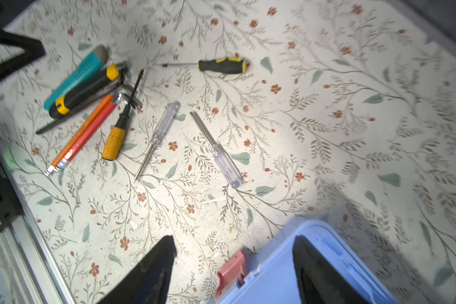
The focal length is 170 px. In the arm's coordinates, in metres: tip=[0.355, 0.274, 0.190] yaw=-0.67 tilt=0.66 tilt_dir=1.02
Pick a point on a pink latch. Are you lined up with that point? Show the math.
Pink latch: pixel (231, 271)
Going straight down, the gripper lands at: (243, 204)
Error right in the picture ≈ -0.017 m
Error up in the picture ≈ -0.085 m
Picture right, in the arm's axes = (cos(yaw), sin(yaw)) = (cos(-0.67), sin(-0.67)) = (0.784, -0.621)
Picture up, in the arm's axes = (-sin(yaw), cos(yaw)) = (0.621, 0.784)
Move = error right × picture right + error up × picture up = -0.017 × (0.784, -0.621) + (-0.085) × (0.621, 0.784) = (-0.066, -0.056) m
New position = tip + move = (0.355, 0.274) + (-0.066, -0.056) = (0.289, 0.218) m
Length of the move = √((-0.066)² + (-0.056)²) = 0.087 m
Lined up (within 0.02 m)? 0.087 ≥ 0.02, so no
